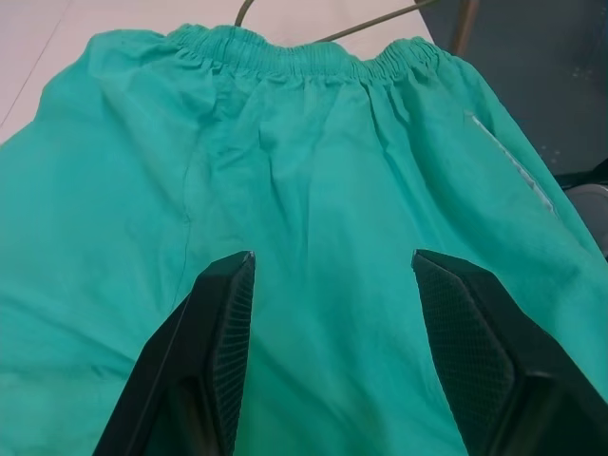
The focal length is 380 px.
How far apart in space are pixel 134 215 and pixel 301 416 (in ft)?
0.452

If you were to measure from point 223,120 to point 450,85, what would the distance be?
15.8cm

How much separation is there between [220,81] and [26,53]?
0.268 metres

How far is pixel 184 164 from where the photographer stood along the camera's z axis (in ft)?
0.732

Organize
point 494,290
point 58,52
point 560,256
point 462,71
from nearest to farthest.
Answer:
point 494,290 < point 560,256 < point 462,71 < point 58,52

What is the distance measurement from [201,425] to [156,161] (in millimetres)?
188

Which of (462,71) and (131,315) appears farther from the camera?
(462,71)

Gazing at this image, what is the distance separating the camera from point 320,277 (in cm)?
18.6

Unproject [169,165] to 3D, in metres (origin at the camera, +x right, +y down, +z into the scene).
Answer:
(-0.079, -0.038, 0.221)

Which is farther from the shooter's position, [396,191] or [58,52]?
[58,52]

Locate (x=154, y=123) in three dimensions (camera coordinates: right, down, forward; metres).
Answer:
(-0.093, -0.066, 0.233)

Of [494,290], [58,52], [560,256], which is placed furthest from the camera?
[58,52]

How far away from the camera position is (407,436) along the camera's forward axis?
0.486ft

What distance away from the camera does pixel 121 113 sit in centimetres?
23.3

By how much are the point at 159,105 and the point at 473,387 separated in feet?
0.781

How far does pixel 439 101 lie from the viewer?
0.804 feet

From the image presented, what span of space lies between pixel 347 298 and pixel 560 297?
0.096 m

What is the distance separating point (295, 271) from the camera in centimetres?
19.1

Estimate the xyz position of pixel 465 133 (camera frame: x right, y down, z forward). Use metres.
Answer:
(0.100, -0.060, 0.229)

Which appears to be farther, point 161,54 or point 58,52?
point 58,52

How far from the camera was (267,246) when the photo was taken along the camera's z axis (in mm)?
199

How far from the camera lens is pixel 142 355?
66mm

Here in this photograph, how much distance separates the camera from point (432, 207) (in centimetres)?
21.8
